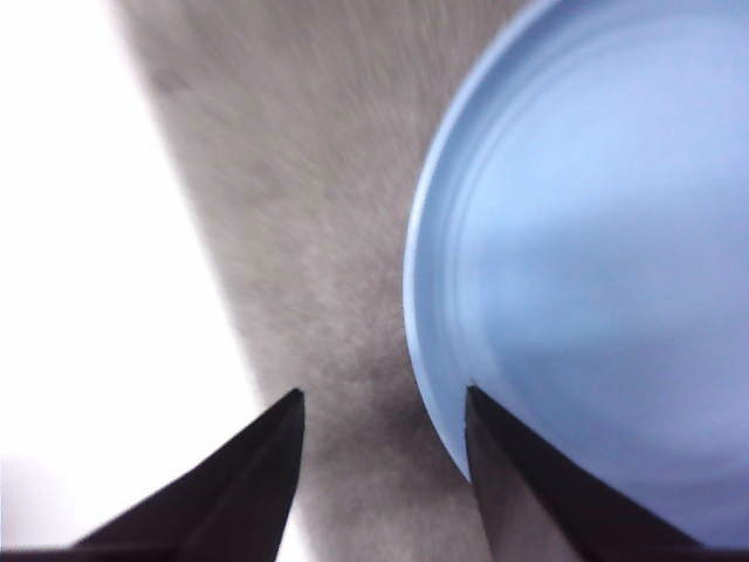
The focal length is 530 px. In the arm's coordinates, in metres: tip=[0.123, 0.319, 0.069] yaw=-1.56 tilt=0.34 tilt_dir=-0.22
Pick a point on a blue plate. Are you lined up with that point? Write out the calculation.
Blue plate: pixel (576, 275)
Where the gripper would land: (372, 360)
Offset right in the picture ≈ 0.066 m
Offset up in the picture ≈ 0.029 m
Picture right, in the arm's axes = (cos(yaw), sin(yaw)) = (cos(-1.56), sin(-1.56)) = (0.011, -1.000)
Picture up, in the arm's axes = (-sin(yaw), cos(yaw)) = (1.000, 0.011)
Move = offset right * picture right + offset up * picture up = 0.066 * (0.011, -1.000) + 0.029 * (1.000, 0.011) = (0.030, -0.066) m
Target = tip + move = (0.123, 0.319) + (0.030, -0.066) = (0.153, 0.253) m
Distance to move = sqrt(0.030^2 + (-0.066)^2) = 0.072 m
Lined up (within 0.02 m)? 0.072 >= 0.02, so no
